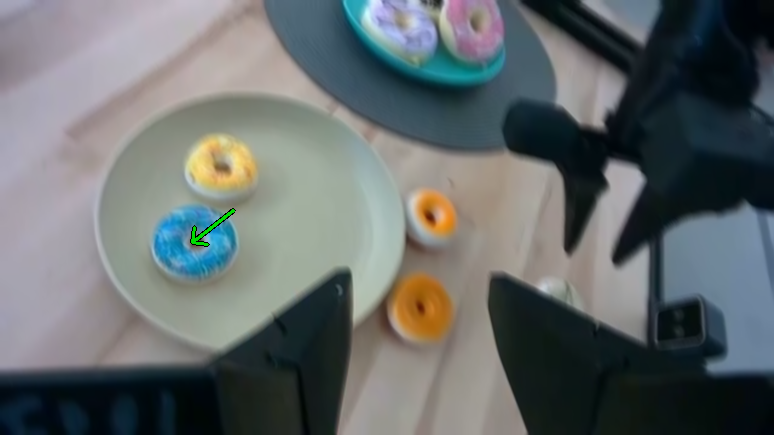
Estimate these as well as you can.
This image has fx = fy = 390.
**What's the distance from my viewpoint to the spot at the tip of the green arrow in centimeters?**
roughly 24.4 cm

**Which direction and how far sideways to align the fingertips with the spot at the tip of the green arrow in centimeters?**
13.4 cm left

